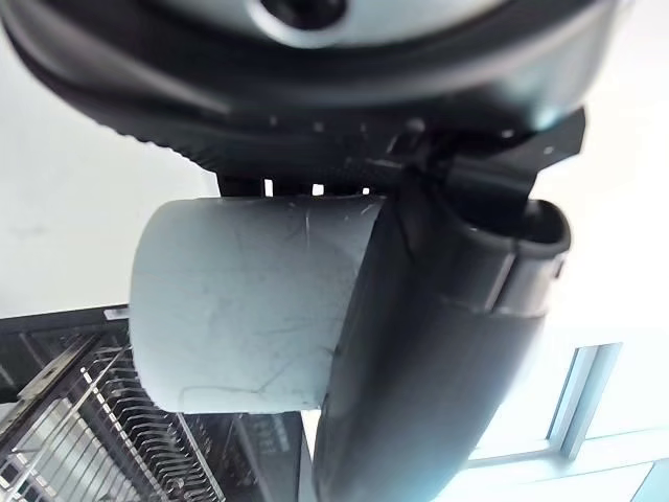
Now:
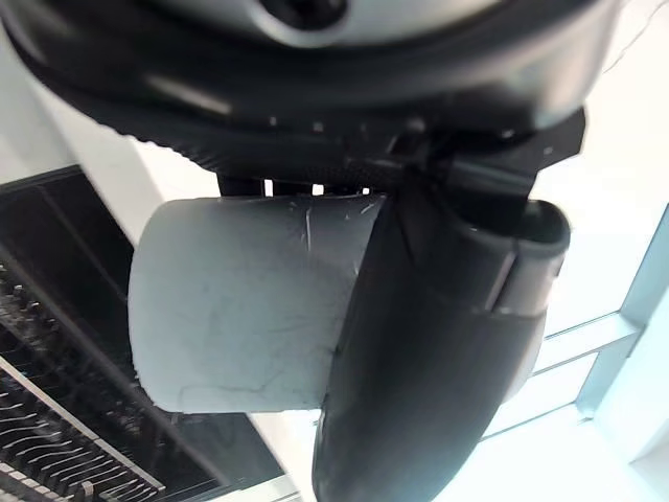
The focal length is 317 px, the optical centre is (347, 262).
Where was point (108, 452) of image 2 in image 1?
[199, 460]
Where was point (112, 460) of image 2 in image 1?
[200, 468]
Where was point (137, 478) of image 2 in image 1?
[211, 485]
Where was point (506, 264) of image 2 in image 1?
on the gripper
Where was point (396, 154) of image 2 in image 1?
on the gripper
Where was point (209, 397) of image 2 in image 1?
moved
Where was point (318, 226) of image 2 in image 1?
moved
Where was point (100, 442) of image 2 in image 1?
[201, 453]
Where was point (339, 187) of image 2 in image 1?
on the gripper
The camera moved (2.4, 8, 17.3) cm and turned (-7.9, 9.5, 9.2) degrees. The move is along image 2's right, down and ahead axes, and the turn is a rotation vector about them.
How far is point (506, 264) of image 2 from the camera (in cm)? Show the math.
Same point in image 1: it moves with the camera, so can't triangulate
Depth: about 5.0 cm
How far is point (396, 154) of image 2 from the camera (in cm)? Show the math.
Same point in image 1: it moves with the camera, so can't triangulate
Depth: about 5.4 cm
